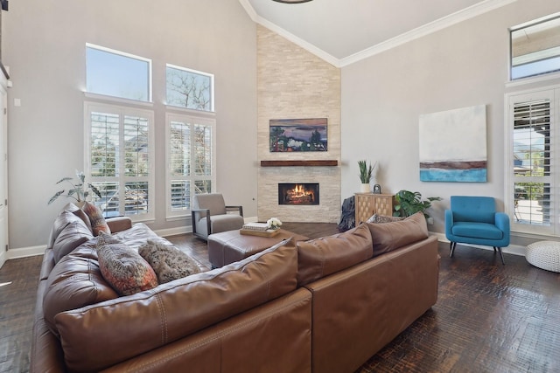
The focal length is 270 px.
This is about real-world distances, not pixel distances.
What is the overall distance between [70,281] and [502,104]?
5.58m

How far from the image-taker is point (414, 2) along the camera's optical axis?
4.68m

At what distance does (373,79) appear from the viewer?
6.02 metres

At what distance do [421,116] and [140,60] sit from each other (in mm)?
5494

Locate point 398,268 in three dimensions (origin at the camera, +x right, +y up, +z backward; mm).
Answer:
(834, -578, -1909)

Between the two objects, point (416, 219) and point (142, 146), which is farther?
point (142, 146)

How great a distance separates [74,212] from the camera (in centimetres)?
301

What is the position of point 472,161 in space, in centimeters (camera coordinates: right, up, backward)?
(320, 42, -450)

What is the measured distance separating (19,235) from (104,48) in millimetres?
3356

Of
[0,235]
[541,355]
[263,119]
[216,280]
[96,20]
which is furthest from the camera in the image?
[263,119]

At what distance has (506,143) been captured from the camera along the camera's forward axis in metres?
4.19

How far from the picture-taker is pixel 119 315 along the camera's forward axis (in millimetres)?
859

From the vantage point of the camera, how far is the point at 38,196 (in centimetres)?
421

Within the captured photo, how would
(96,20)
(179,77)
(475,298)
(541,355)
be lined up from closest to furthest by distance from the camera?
(541,355) → (475,298) → (96,20) → (179,77)

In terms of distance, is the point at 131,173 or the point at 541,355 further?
the point at 131,173

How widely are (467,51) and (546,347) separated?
4479 millimetres

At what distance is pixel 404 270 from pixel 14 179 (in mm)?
5291

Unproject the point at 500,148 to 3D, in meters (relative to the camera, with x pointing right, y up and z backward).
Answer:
(3.47, 0.59, -4.28)

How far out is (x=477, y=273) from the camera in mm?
3348

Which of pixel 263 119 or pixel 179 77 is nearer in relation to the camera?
pixel 179 77

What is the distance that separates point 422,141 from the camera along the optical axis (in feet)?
16.9

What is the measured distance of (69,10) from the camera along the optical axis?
14.5ft

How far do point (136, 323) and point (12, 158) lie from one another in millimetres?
4746
